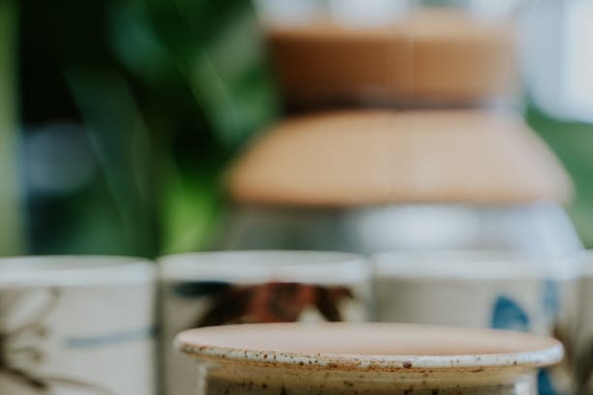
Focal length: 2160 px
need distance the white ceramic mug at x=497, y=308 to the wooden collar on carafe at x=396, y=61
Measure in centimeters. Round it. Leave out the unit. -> 12
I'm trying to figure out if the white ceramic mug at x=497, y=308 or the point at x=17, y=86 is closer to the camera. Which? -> white ceramic mug at x=497, y=308
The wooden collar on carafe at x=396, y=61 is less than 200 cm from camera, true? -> Yes.
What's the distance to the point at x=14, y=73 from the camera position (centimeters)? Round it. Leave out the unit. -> 99
